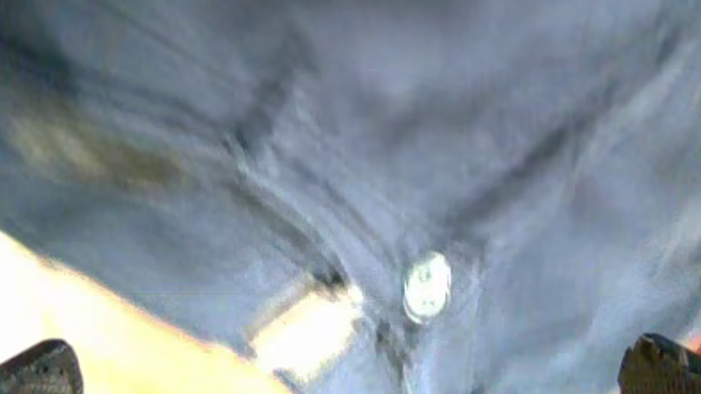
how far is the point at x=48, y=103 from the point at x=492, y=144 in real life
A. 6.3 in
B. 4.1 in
A
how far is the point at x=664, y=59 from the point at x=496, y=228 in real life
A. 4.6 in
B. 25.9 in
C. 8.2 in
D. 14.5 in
A
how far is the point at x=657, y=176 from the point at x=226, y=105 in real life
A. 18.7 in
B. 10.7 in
B
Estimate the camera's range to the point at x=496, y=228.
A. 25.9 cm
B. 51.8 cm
A
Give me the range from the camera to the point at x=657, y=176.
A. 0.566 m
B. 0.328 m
B
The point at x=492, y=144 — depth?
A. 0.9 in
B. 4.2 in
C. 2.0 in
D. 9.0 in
D
